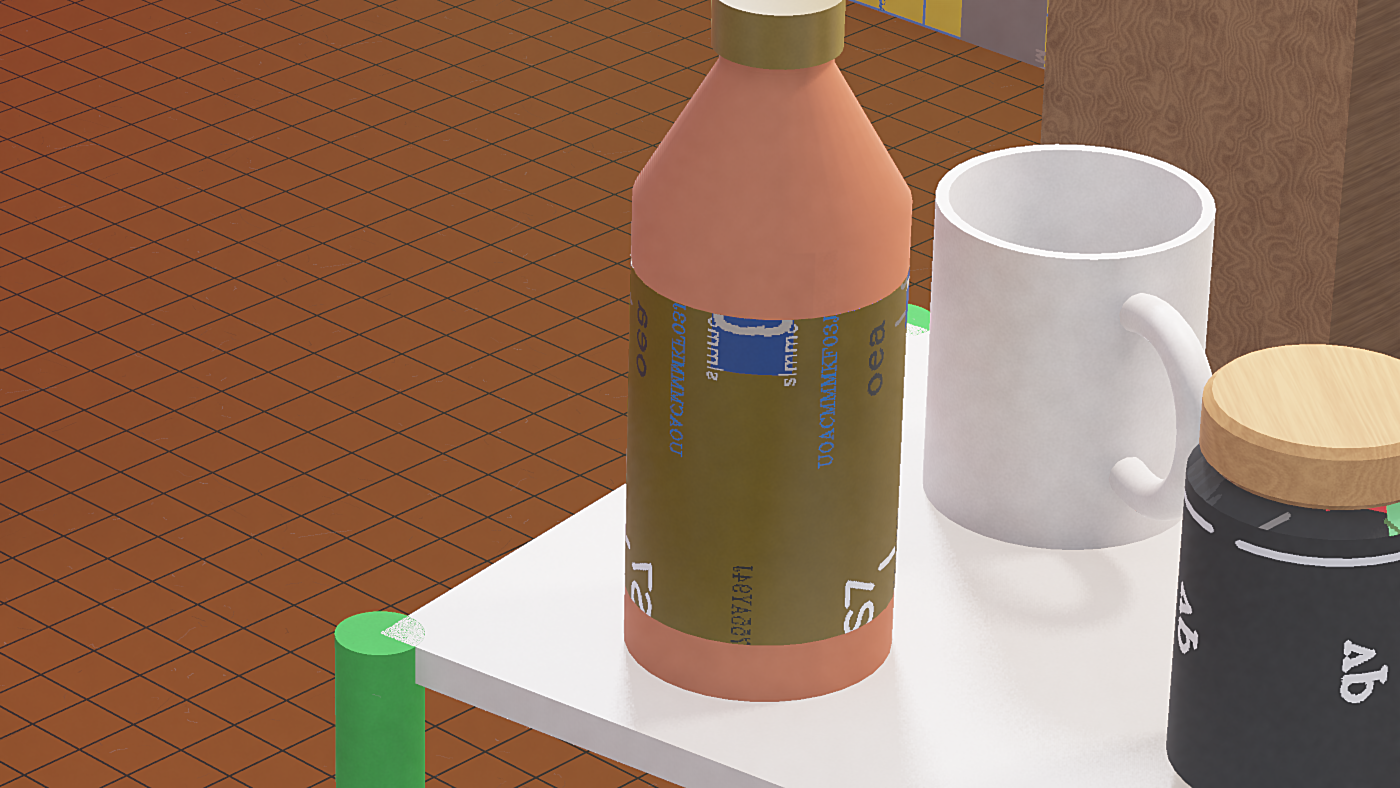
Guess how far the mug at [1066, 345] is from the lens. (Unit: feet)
4.2
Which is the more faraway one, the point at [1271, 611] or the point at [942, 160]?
point at [942, 160]
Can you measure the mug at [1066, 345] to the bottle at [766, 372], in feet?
0.4
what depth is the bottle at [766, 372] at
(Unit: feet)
3.9
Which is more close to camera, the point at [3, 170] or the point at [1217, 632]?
point at [1217, 632]
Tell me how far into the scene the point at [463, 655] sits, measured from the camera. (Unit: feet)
4.1
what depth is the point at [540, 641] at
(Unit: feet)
4.1
